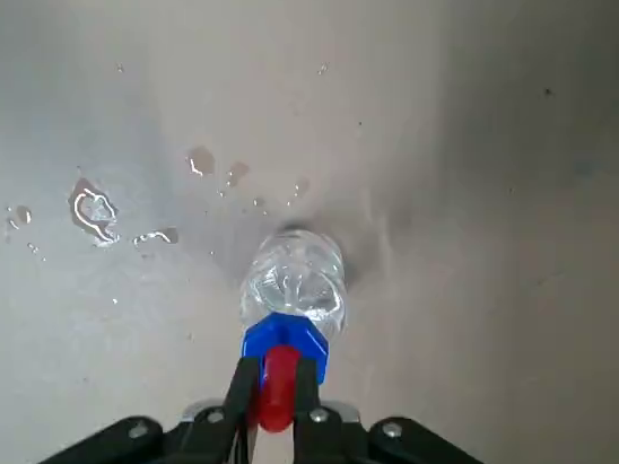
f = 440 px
Determine whether the dropper bottle at (295, 281) is positioned at a distance of less than 0.5 m from the camera. Format: JSON
Answer:
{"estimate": true}
Determine whether the surface at (68, 136) is positioned at a distance of less than 0.11 m from the camera. Format: JSON
Answer:
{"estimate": false}
Determine whether the surface at (169, 113) is positioned at a distance of less than 0.6 m from the camera. Format: JSON
Answer:
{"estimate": true}
Determine whether the surface at (491, 234) is positioned at a distance of less than 0.1 m from the camera. Format: JSON
Answer:
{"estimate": false}
Determine whether the surface at (68, 162) is positioned at a distance of less than 0.19 m from the camera. Format: JSON
Answer:
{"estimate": false}
